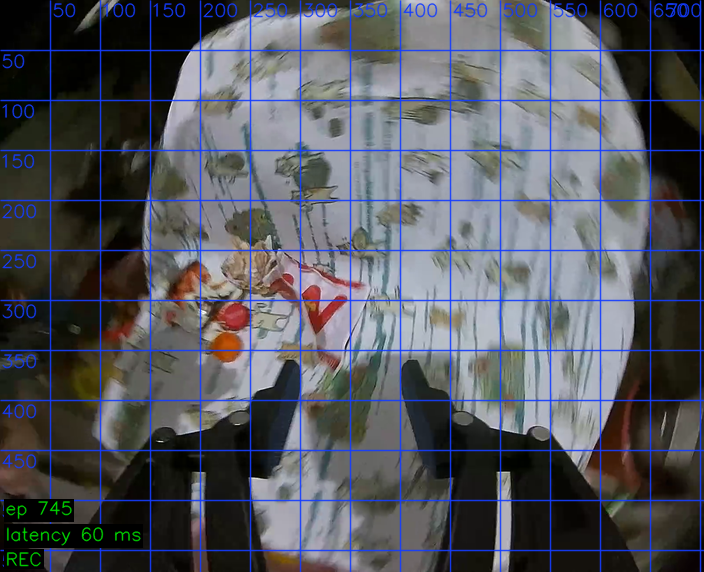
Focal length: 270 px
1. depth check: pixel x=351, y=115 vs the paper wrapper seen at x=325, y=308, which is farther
the paper wrapper seen at x=325, y=308
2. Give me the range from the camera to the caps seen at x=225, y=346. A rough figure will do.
about 259 millimeters
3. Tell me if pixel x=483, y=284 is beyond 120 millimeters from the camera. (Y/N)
Y
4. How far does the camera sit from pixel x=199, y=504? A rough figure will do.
about 165 millimeters
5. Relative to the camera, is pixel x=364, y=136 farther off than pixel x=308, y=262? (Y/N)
N
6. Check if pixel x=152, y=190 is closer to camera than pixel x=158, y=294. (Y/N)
Y
